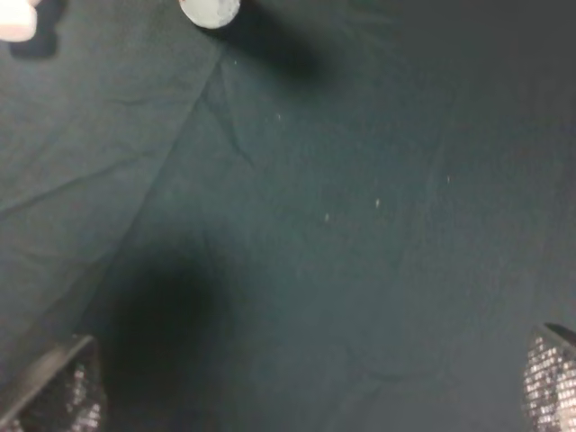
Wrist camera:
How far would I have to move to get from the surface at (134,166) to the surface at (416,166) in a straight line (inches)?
9.1
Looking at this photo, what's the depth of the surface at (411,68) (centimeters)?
47.1
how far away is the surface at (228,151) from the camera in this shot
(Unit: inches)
17.9
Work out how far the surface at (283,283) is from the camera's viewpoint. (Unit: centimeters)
42.9
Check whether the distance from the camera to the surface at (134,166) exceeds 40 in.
no
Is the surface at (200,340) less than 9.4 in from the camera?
no
